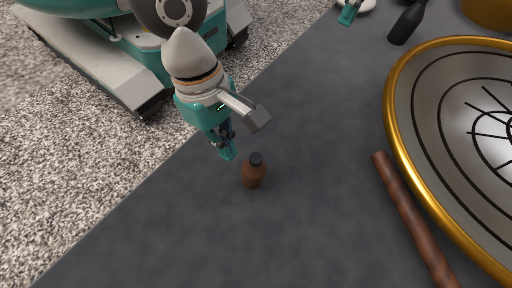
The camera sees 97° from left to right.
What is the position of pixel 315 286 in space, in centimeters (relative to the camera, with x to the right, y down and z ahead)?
(12.3, 29.5, 46.8)

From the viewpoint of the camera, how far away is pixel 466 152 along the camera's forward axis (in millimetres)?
643

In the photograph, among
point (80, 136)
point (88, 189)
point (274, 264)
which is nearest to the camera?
point (274, 264)

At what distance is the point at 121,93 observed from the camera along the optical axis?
1.800ft

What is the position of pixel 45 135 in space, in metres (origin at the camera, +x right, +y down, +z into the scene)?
(-0.591, -0.024, 0.634)

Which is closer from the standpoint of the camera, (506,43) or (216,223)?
(216,223)

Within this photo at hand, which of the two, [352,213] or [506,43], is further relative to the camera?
[506,43]

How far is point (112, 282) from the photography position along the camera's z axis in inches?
17.52

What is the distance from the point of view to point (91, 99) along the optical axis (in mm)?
702

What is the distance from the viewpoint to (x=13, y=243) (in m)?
0.51

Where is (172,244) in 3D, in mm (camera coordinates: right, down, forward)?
(-179, 216, 485)

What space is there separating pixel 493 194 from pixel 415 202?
8.47 inches

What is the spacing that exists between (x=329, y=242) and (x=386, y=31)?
0.85 metres

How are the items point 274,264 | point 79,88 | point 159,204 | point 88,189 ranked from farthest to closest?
1. point 79,88
2. point 88,189
3. point 159,204
4. point 274,264

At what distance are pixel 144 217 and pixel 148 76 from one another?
0.35m

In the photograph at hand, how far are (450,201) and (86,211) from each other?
2.874 feet

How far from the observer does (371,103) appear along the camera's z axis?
2.348 feet

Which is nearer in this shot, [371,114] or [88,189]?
[88,189]

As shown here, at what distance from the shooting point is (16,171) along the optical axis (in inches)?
22.88

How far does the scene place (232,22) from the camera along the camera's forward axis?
72.3 centimetres

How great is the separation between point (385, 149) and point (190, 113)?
574mm

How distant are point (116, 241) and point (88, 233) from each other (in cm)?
6.4

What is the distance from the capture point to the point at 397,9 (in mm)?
981
